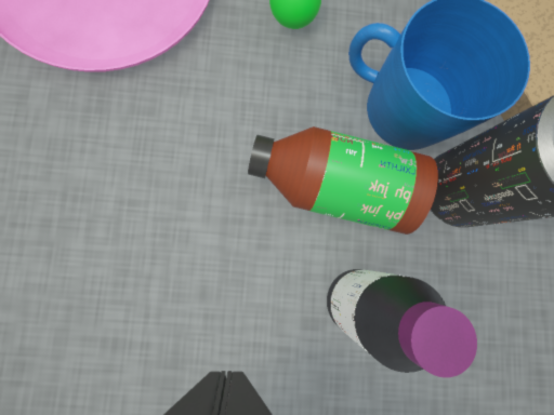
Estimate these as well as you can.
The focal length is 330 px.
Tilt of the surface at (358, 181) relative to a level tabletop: 16°
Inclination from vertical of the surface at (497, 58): 3°
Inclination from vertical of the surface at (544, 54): 90°
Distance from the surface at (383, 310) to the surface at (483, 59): 20.5 centimetres
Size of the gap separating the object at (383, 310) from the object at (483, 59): 10.2 centimetres
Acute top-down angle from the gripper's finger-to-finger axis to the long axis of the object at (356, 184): 13°
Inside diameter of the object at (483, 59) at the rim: 8.3 centimetres
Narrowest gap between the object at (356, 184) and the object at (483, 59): 1.2 centimetres
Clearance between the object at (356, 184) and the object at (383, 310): 3.1 centimetres
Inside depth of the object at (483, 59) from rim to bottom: 7.5 centimetres
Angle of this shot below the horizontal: 81°
